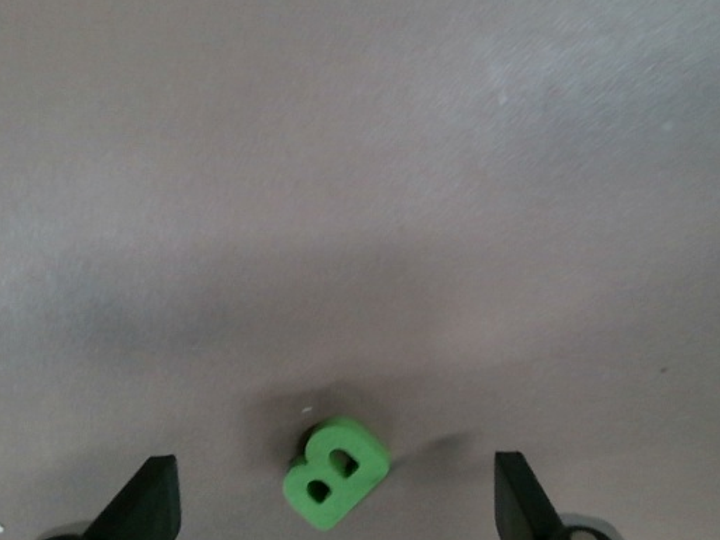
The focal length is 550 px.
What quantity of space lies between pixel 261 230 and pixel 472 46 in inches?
3.24

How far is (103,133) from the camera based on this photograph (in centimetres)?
16.4

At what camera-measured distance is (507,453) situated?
0.143 metres

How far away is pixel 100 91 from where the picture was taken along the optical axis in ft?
0.532

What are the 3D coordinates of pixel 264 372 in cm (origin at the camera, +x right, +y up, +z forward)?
(-3.0, -3.2, 17.1)

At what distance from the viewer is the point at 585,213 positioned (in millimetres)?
160

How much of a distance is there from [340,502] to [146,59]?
14.6 cm

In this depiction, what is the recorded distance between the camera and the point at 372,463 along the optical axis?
165 millimetres

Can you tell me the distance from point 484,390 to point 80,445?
13.1 cm

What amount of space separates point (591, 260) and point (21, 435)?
189mm

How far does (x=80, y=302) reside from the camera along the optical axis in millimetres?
171

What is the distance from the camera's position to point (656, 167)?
158mm

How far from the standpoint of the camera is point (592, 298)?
0.163m

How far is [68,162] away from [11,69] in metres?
0.031

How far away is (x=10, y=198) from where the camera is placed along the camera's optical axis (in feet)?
0.550

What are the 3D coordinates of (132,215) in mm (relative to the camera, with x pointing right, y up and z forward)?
(-69, 17, 167)

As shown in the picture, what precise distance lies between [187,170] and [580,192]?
0.118 m

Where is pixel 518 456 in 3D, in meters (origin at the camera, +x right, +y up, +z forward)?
(0.042, -0.049, 0.141)
